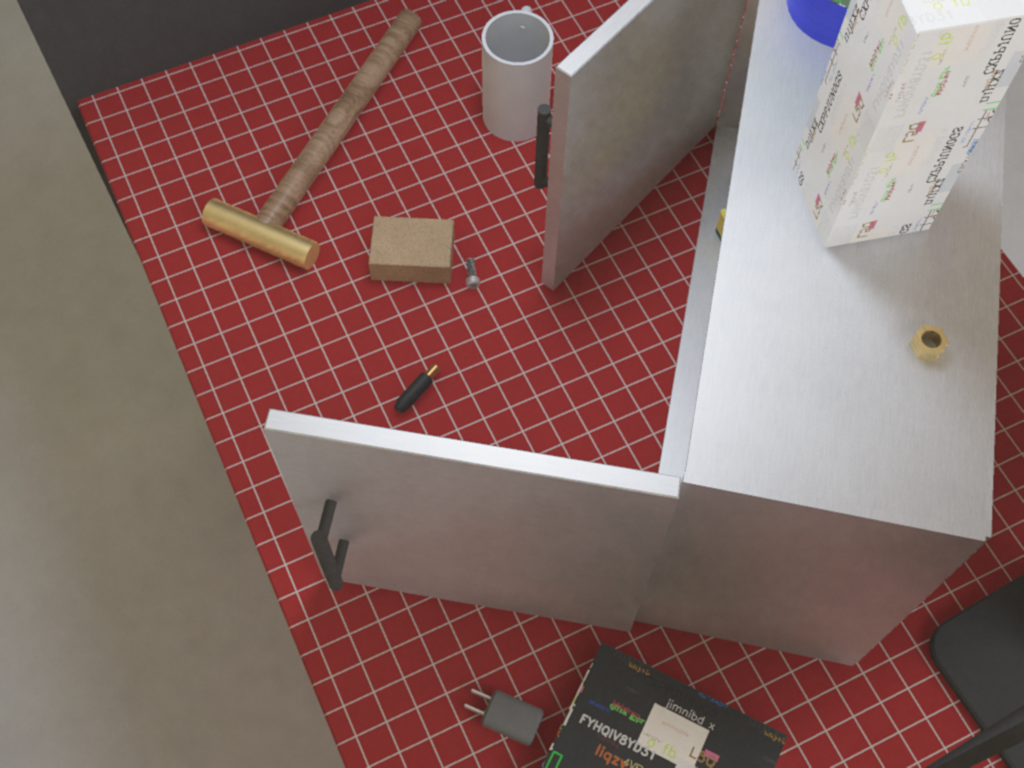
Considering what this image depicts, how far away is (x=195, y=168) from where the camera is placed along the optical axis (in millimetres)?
1184

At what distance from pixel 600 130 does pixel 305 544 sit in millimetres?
415

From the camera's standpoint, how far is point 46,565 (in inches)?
70.00

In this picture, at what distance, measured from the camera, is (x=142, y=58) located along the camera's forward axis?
1212 mm

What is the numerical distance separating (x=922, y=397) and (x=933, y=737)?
1.112 feet

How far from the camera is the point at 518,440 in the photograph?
1.058m

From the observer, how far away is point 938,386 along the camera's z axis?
0.756 m

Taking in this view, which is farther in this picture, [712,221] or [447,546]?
[712,221]

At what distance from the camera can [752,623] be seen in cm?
93.2

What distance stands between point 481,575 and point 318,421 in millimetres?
235

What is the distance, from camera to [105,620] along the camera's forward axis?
1.742 meters

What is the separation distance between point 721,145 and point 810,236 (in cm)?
41.4

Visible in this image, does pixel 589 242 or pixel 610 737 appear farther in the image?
pixel 589 242

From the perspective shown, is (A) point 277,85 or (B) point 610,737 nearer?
(B) point 610,737

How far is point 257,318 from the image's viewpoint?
111.0 cm

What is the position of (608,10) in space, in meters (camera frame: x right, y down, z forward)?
(0.101, -0.392, 1.282)

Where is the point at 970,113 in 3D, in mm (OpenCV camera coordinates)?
(262, -154, 698)
